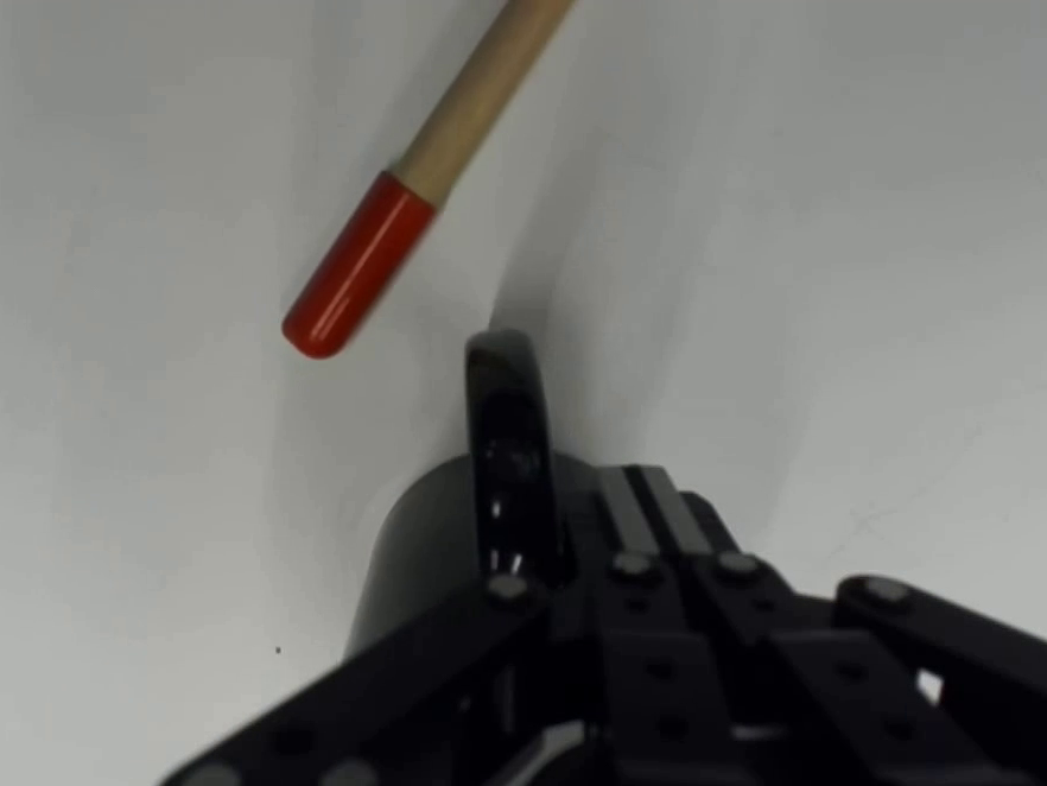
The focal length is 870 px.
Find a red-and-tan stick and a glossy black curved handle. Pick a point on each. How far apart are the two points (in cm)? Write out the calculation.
Red-and-tan stick: pixel (404, 200), depth ~ 20.5 cm
Glossy black curved handle: pixel (520, 443), depth ~ 16.3 cm
Offset in the image plane ~ 6.2 cm
Depth offset = 20.5 - 16.3 = 4.2 cm
Total distance = sqrt(offset in the image plane**2 + depth offset**2) = sqrt(6.2**2 + 4.2**2) = 7.5 cm
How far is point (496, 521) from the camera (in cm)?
15.7
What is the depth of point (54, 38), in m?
0.211
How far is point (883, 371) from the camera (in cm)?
22.8
